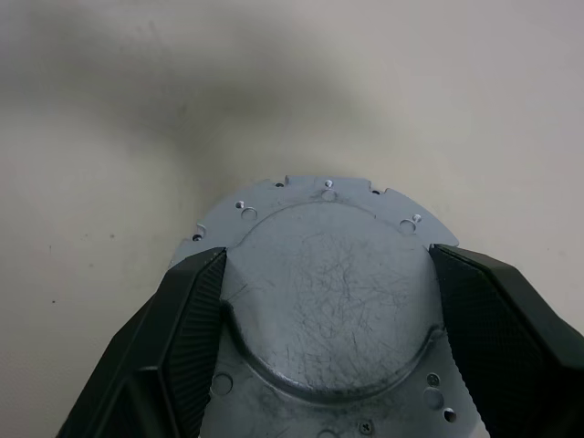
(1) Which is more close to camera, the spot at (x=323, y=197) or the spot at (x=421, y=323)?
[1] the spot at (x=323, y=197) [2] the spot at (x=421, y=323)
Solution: [2]
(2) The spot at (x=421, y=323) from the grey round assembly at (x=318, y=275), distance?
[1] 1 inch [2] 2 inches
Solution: [1]
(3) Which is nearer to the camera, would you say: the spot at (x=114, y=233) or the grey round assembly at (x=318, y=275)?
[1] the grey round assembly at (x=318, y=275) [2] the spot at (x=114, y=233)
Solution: [1]
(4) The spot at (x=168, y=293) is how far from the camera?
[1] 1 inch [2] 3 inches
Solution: [2]
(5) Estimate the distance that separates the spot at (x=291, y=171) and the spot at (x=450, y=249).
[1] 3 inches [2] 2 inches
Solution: [1]
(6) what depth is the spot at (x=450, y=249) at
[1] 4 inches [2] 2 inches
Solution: [1]
